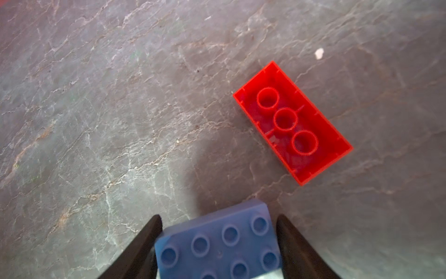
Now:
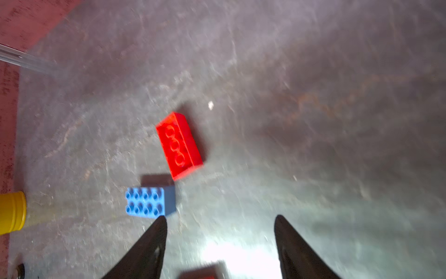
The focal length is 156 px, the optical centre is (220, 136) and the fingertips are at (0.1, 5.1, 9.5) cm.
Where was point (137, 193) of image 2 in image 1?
[199, 234]
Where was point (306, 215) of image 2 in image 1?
out of view
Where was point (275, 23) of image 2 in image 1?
out of view
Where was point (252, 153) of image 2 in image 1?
[435, 111]
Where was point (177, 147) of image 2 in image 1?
[293, 123]
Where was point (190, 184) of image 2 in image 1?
[306, 193]
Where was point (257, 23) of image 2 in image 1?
out of view
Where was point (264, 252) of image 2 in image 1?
out of view
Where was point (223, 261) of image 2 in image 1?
out of view
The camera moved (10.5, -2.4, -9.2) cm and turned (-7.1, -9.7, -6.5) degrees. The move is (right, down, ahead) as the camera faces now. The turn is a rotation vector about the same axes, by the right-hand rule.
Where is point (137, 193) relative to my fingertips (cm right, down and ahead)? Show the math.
In image 1: (199, 234)
Lens distortion: small
With the camera's turn undone = (199, 234) rotated by (7.1, 9.7, 6.5) degrees = (217, 207)
Shift in x = 217 - 137 = 80 px
Pixels from centre = 217 - 220 = -3 px
Depth = (focal length * move right - pixels from centre * move ahead) / shift = (156 * 10.5 - (-3) * (-9.2)) / 80 = (1638 - 27.6) / 80 = 1610.4 / 80 = 20.1 cm
Right of the camera: about -10.7 cm
Down from the camera: about 6.8 cm
Offset = (right, down, depth) - fingertips = (-10.7, 6.8, 20.1) - (0.1, 5.1, 9.5) = (-10.8, 1.7, 10.6) cm
Would closing now pinch that exact spot? no
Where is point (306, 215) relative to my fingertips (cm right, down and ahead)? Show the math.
In image 1: out of view, so can't triangulate
Estimated depth: about 13.4 cm
Right of the camera: about 7.4 cm
Down from the camera: about 6.3 cm
Offset = (right, down, depth) - fingertips = (7.4, 6.3, 13.4) - (0.1, 5.1, 9.5) = (7.3, 1.2, 3.9) cm
Would closing now pinch that exact spot? no
